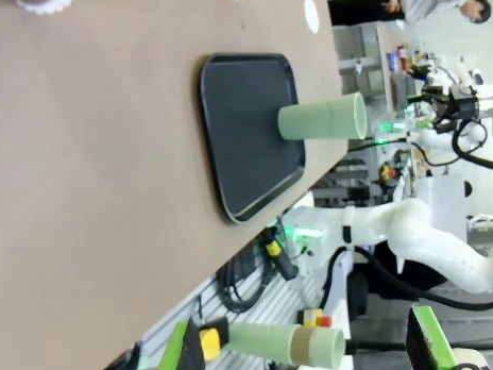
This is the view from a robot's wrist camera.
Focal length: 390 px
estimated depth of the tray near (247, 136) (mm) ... 645
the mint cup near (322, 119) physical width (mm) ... 71
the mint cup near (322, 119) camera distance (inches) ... 28
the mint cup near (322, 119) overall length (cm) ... 17
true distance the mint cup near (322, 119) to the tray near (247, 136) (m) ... 0.15
